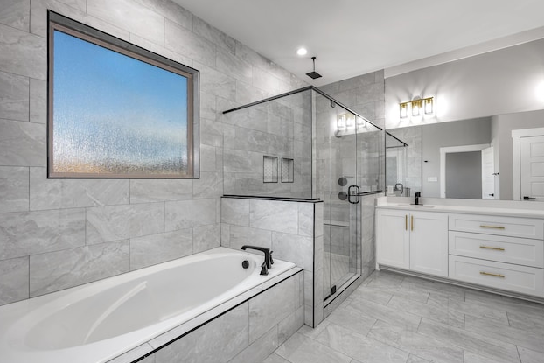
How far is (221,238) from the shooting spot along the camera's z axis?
2625 mm

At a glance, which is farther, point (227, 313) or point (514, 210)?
point (514, 210)

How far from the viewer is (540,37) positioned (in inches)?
108

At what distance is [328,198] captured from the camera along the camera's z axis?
2.33 metres

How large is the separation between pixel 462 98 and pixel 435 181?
1.08m

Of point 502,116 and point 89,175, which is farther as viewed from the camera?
point 502,116

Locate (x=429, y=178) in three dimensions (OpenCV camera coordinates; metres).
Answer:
(2.09, -0.05, 3.33)

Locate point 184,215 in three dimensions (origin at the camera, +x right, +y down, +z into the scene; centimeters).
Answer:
(-82, 32, 230)

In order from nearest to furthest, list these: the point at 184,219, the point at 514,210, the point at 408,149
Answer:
1. the point at 184,219
2. the point at 514,210
3. the point at 408,149

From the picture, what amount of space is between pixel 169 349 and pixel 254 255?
1.19m

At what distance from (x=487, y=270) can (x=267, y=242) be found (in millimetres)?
2299

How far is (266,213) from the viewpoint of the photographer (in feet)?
7.43

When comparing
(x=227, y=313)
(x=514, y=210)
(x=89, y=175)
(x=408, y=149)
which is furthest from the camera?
(x=408, y=149)

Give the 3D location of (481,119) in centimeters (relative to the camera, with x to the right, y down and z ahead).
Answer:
(252, -75, 303)

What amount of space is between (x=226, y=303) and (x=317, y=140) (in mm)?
1426

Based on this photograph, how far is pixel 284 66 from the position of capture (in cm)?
357

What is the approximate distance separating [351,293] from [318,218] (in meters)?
1.17

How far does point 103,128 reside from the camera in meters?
1.90

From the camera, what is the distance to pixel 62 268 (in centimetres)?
160

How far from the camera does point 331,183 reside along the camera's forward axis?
2387 millimetres

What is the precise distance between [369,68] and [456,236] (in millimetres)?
2505

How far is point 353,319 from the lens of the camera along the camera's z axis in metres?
2.15
